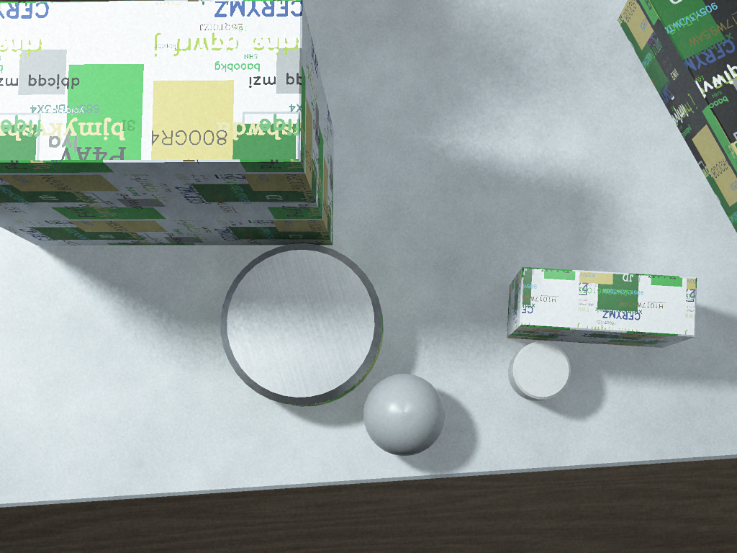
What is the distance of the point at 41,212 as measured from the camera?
0.545 meters

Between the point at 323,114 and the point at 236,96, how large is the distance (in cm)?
12.4

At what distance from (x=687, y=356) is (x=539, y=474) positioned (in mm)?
854

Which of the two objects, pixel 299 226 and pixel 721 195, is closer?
pixel 299 226

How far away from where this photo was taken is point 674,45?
23.11 inches

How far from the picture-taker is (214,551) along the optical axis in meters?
1.451

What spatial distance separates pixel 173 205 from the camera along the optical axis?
0.528 meters

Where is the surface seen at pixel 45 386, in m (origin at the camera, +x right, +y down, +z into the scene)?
(-0.177, 0.060, 0.632)

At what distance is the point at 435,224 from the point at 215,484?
18.6 cm

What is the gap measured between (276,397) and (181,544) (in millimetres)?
922

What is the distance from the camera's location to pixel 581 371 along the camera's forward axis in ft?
2.047

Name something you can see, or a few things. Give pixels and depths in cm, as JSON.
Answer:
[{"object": "box", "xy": [602, 307], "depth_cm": 55.6}, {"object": "ball", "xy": [404, 415], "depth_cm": 58.1}]

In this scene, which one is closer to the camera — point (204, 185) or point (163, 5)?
point (163, 5)

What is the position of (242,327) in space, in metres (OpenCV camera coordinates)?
(-0.065, 0.026, 0.598)

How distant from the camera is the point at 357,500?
4.770 feet

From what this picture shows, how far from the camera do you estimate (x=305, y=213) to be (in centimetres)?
54.5

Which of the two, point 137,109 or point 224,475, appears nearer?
point 137,109

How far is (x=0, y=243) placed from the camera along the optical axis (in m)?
0.644
